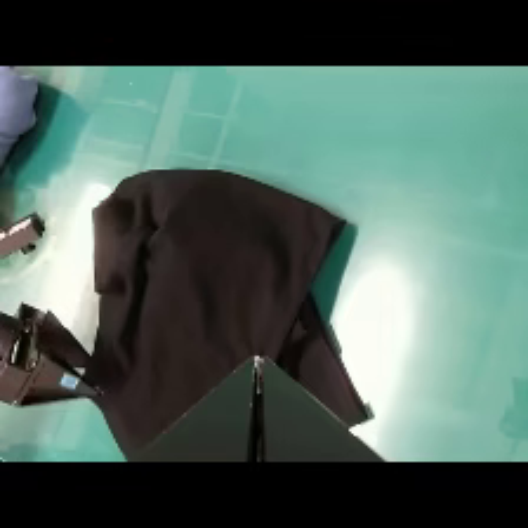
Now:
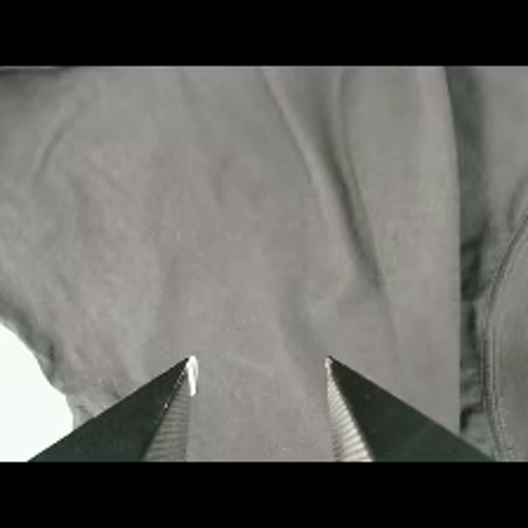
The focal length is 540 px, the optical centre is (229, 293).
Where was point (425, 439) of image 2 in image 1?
on the gripper
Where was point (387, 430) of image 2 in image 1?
on the gripper
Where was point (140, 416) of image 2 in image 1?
on the gripper
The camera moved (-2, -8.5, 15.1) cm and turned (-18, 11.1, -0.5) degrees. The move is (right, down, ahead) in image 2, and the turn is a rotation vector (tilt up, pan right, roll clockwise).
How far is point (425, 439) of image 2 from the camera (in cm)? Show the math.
Match in image 1: it moves with the camera, so can't triangulate
Depth by eye ≈ 11.4 cm
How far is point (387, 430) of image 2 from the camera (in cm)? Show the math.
Match in image 1: it moves with the camera, so can't triangulate
Depth by eye ≈ 12.1 cm
